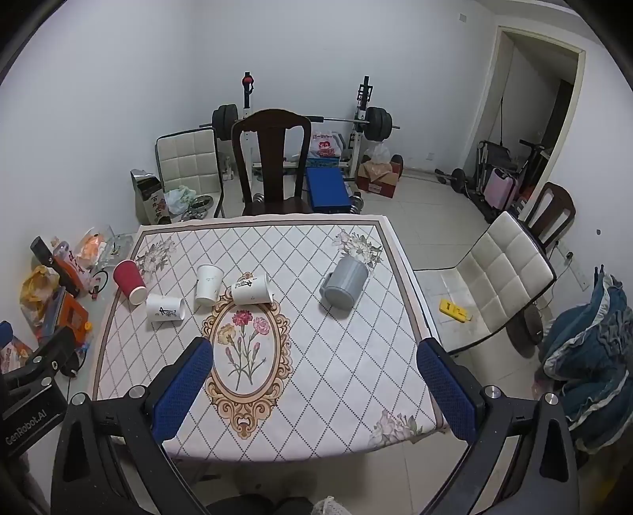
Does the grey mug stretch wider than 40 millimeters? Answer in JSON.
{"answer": true}
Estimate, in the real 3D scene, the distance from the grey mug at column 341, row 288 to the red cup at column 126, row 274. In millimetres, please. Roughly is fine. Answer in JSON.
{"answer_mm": 572}
